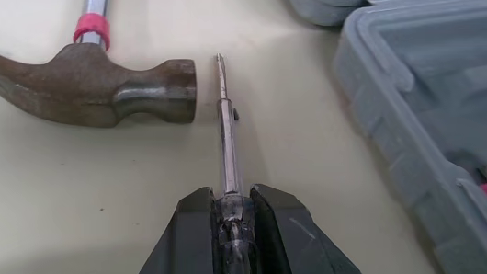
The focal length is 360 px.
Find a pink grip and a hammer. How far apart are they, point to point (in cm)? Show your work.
Pink grip: at (91, 22), depth ≈ 12.4 cm
Hammer: at (81, 89), depth ≈ 10.7 cm
Gap across the image ≈ 2.7 cm
Depth gap = 12.4 − 10.7 = 1.7 cm
Straight-line distance = √(gap across the image² + depth gap²) = √(2.7² + 1.7²) = 3.2 cm
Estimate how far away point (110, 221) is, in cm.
9.8
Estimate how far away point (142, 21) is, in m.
0.133
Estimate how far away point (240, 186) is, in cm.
10.1
